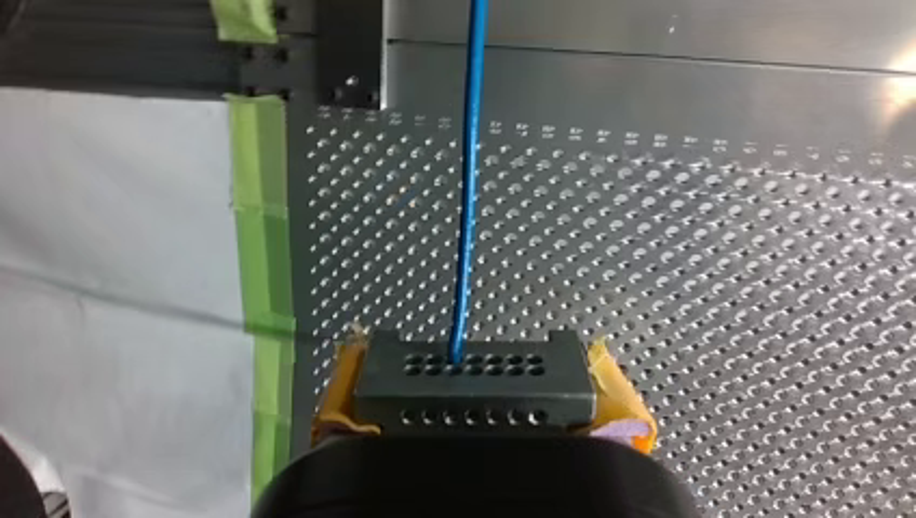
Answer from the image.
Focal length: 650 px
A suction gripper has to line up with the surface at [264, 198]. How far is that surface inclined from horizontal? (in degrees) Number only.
0
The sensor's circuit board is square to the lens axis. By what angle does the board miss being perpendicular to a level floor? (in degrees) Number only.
67
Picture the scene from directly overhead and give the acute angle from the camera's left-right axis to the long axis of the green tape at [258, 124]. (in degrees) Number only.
87
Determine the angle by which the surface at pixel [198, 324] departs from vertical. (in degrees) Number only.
88
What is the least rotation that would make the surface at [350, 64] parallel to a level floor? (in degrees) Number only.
2
